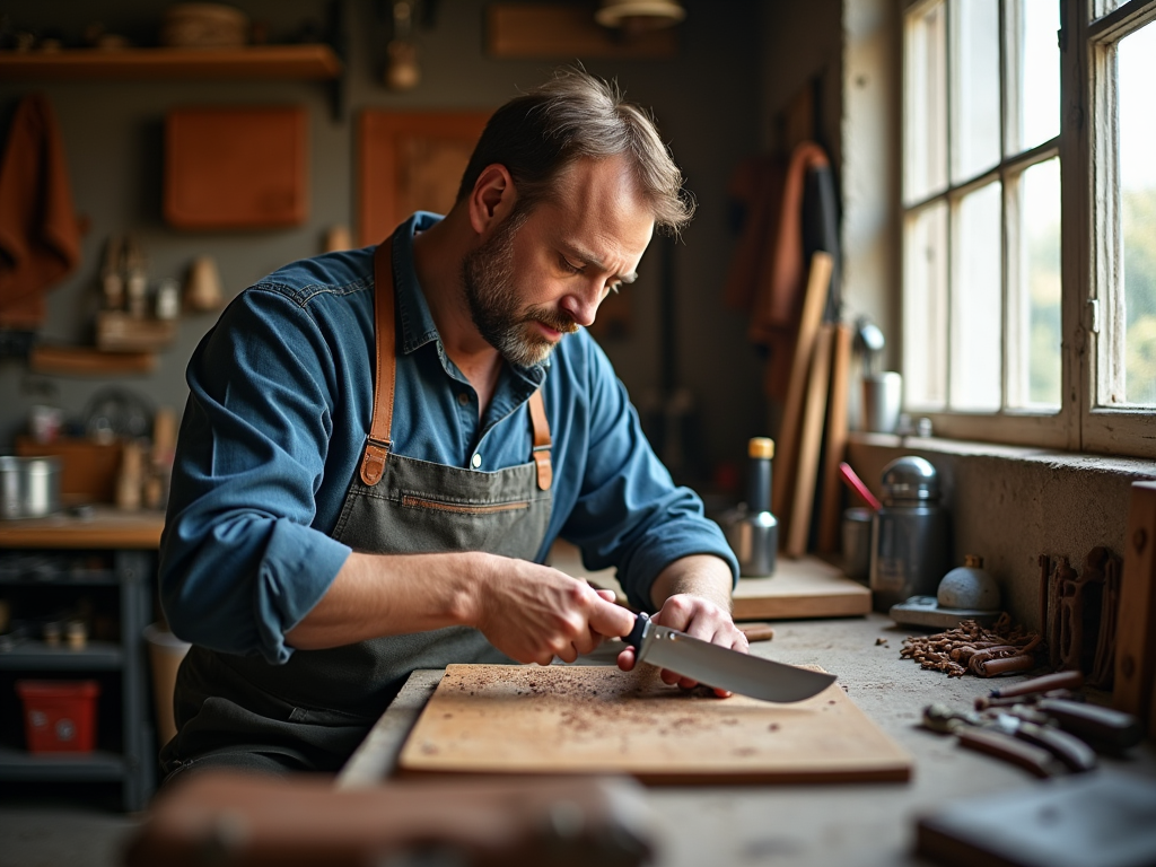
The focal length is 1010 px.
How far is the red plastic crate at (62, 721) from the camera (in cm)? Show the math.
Edge pixels: (16, 693), (99, 693)
Physical size parallel to the image plane ≈ 27.9 cm
Size in the image = 99 - 16 = 83 px
Depth = focal length × physical size / size in the image = 1010 × 27.9 / 83 = 339.5 cm
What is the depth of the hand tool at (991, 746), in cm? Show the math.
Edge pixels: (922, 709), (1056, 773)
Physical size parallel to the image plane ≈ 16.8 cm
Size in the image = √((1056 - 922)² + (773 - 709)²) = 148 px
Depth = focal length × physical size / size in the image = 1010 × 16.8 / 148 = 114.6 cm
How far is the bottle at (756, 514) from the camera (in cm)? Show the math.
Edge pixels: (751, 438), (759, 577)
Physical size parallel to the image plane ≈ 31.1 cm
Size in the image = √((759 - 751)² + (577 - 438)²) = 139 px
Depth = focal length × physical size / size in the image = 1010 × 31.1 / 139 = 226.0 cm
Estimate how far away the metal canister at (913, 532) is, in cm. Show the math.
Edge pixels: (904, 456), (904, 601)
Physical size parallel to the image plane ≈ 28.8 cm
Size in the image = 601 - 456 = 145 px
Depth = focal length × physical size / size in the image = 1010 × 28.8 / 145 = 200.6 cm
